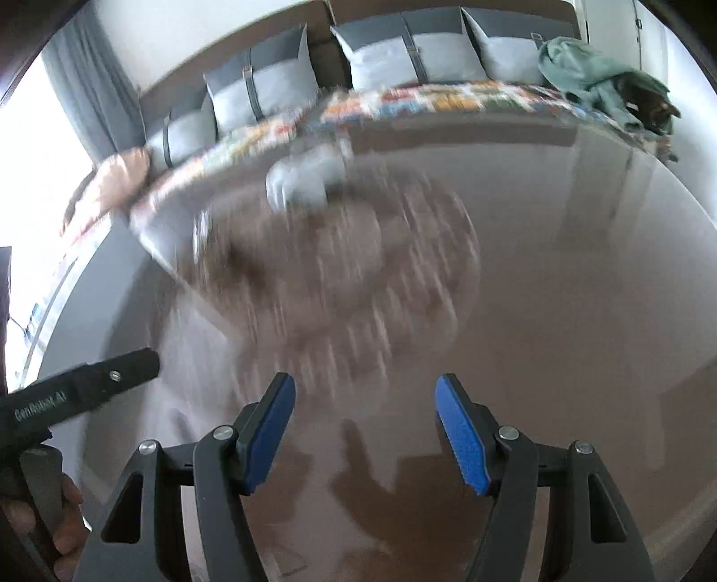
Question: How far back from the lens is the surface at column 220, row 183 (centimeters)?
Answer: around 42.9 cm

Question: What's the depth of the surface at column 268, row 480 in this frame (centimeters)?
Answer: around 13.8 cm

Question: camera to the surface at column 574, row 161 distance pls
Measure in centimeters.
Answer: around 24.2 cm

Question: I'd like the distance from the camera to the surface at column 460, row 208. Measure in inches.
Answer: around 9.0 in

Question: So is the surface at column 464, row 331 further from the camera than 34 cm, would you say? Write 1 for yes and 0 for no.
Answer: 0

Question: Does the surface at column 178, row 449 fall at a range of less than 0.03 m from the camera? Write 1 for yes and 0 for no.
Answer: 0

